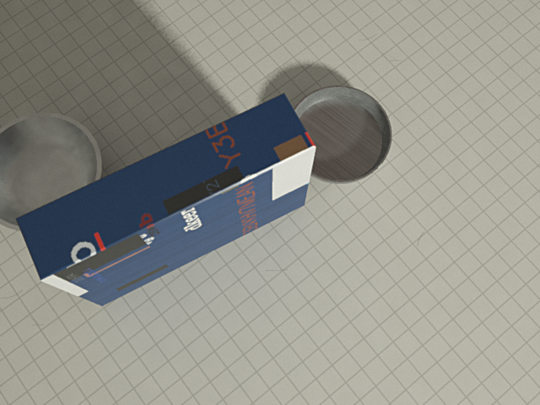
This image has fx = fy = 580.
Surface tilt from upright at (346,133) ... 90 degrees
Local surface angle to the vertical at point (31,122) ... 32 degrees
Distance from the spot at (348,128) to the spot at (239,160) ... 5.4 in
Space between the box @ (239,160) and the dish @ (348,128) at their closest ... 0.3 in
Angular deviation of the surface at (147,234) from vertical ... 0 degrees
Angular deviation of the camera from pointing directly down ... 17 degrees
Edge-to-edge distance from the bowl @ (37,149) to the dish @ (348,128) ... 4.8 in
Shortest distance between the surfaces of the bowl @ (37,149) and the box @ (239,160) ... 0.8 in
